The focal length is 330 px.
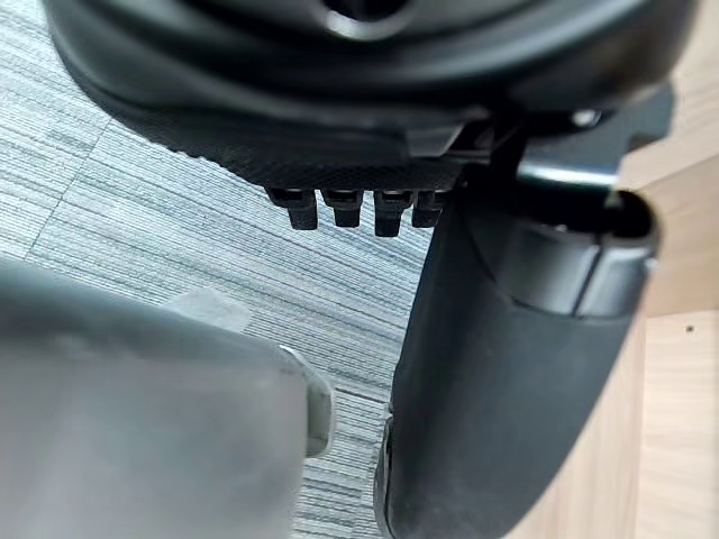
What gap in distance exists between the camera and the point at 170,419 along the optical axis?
0.215 ft

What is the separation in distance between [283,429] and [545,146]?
80 mm

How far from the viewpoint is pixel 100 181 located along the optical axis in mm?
416

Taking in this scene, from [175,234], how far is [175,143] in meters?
0.45

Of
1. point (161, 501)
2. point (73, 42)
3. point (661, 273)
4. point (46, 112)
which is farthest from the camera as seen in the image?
point (661, 273)

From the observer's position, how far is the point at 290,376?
0.276 feet

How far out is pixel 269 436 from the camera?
8.0 centimetres

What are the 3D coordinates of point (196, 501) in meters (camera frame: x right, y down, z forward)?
(-0.037, 0.045, 0.070)

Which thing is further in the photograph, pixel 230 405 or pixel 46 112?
pixel 46 112

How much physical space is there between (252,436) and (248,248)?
1.418 feet

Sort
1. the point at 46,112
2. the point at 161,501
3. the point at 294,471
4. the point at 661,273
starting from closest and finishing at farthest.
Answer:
the point at 161,501, the point at 294,471, the point at 46,112, the point at 661,273

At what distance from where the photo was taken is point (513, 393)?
0.164 ft

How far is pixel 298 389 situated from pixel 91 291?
48mm

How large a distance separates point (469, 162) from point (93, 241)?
1.621 feet

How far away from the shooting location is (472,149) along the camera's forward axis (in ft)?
0.18

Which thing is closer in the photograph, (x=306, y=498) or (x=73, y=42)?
(x=73, y=42)

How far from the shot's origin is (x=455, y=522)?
0.210ft

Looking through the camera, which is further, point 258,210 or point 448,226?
point 258,210

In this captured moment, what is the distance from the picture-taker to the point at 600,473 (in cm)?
54.8

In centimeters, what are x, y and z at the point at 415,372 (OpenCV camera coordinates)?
(0.7, 1.6, 6.1)

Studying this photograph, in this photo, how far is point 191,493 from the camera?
0.07 metres

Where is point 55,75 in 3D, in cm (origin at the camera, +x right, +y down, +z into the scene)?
(-40.4, -26.6, 41.5)

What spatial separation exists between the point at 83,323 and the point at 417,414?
0.06 metres
